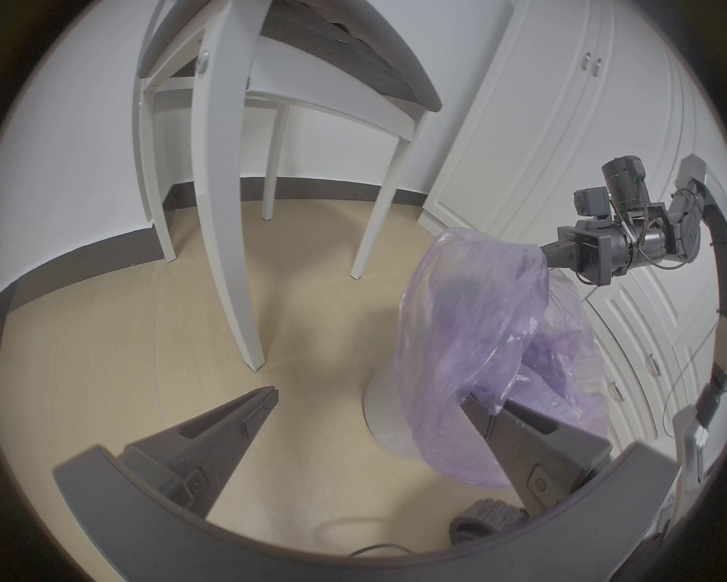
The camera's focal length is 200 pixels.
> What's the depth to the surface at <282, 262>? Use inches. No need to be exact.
That's 19 in.
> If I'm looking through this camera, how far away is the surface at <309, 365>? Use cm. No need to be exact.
About 34 cm.
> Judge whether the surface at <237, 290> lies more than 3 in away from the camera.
yes
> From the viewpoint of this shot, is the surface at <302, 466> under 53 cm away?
yes
